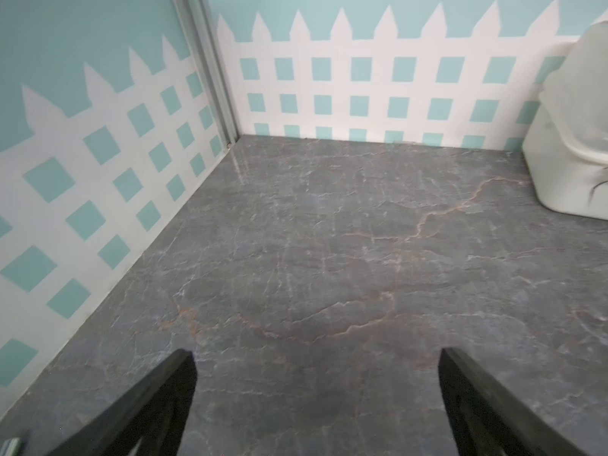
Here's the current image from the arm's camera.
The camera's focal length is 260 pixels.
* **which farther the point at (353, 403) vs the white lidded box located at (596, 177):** The white lidded box located at (596, 177)
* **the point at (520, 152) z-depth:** 34.6 cm
